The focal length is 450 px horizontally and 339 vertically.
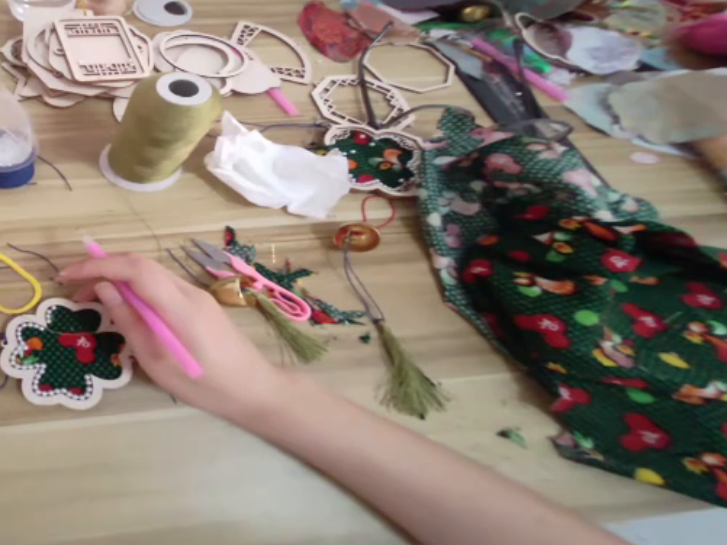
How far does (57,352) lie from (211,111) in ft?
0.686

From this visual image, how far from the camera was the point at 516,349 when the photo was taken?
16.22 inches

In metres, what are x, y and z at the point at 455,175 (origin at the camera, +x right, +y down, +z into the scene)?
(0.066, -0.098, 0.443)

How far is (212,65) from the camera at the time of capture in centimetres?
36.1

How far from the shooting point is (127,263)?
0.222 meters

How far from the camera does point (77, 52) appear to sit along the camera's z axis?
0.877 feet

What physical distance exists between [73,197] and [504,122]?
1.248 feet

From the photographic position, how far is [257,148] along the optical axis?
328 mm

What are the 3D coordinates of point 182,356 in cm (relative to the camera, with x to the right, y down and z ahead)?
(-7.2, 5.6, 22.2)

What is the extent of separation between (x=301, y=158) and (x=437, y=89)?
7.48 inches

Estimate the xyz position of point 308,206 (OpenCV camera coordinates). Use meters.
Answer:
(-0.027, -0.058, 0.365)

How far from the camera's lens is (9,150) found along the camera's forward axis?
22.0cm

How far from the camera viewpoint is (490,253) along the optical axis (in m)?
0.424

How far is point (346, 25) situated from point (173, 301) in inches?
16.46

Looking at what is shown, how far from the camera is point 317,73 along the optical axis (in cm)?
43.1

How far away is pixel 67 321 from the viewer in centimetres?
25.5
